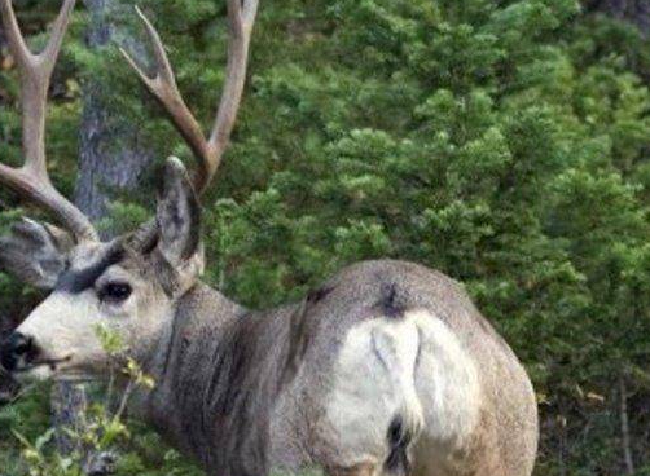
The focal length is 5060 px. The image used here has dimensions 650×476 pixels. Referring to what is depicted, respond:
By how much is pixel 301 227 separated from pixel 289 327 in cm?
322

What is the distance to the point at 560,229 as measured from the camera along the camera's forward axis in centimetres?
2137

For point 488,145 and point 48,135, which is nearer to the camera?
point 488,145

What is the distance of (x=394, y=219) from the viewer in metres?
20.6

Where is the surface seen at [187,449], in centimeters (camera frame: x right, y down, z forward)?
(-51, 79, 1876)

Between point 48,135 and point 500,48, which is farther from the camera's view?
point 48,135

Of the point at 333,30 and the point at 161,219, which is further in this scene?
the point at 333,30

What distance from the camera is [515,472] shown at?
54.5 ft

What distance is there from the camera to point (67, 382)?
20.5 m

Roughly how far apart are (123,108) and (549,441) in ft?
10.9

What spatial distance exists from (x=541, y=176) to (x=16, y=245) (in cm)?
212

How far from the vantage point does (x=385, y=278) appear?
1634 cm

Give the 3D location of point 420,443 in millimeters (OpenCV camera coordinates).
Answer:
(299, 646, 15926)

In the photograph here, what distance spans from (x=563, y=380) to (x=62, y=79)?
40.2ft

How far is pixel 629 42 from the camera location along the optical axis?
30.1 metres

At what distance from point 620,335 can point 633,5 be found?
1092 centimetres

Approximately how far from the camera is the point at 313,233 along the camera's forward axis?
67.2ft

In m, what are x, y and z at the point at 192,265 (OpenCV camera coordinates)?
(-0.50, 0.10, 19.07)

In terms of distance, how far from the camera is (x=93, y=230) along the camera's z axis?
64.5ft

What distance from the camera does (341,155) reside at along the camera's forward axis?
2041cm

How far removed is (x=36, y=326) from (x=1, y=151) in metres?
8.22
